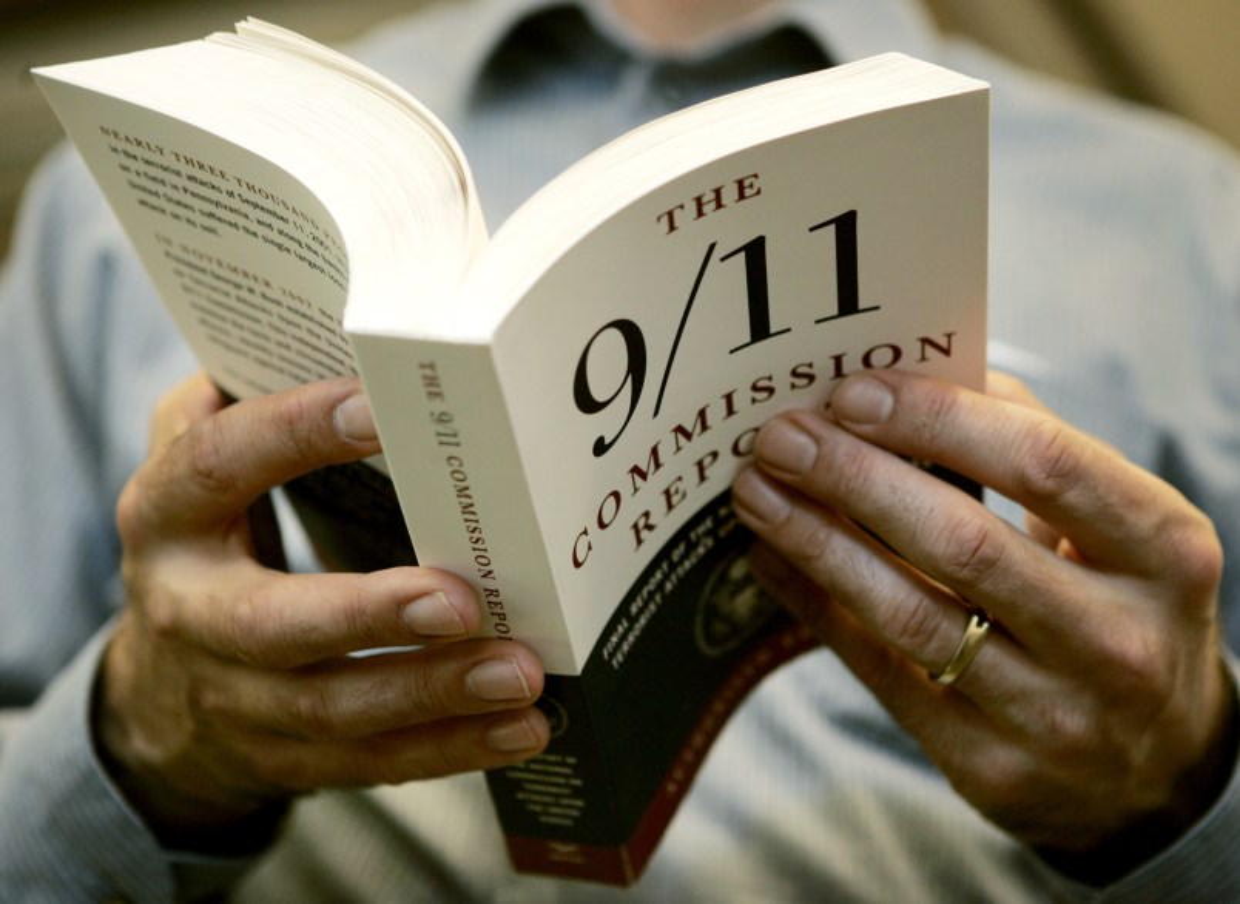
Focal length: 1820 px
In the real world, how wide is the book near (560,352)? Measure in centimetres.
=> ~14.5 centimetres.
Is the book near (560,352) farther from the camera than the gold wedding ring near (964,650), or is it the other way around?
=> The gold wedding ring.
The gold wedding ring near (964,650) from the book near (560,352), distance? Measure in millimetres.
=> ~119 millimetres.
